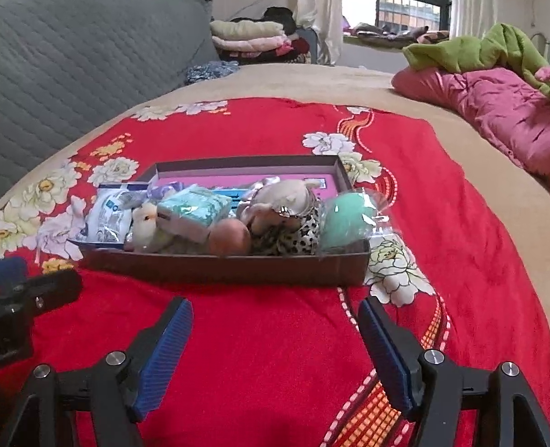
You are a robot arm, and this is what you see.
which is deeper the point at column 312, row 415 or the point at column 447, row 68 -> point at column 447, row 68
Depth to the point at column 511, row 304, please. Use centimeters. Leave out the unit. -> 20.5
Distance of the point at column 312, row 415 relative to the point at column 447, row 68? Use centimeters. Leave out the unit. -> 112.1
Is the point at column 161, row 44 more in the foreground than the point at column 110, row 314? -> No
Depth of the point at column 443, row 13 from the viewer? Use centimeters. Leave out the unit. -> 226.6
Please report the distance between the lens and the point at column 317, row 34. Use centimeters. Leave out the unit. -> 218.6
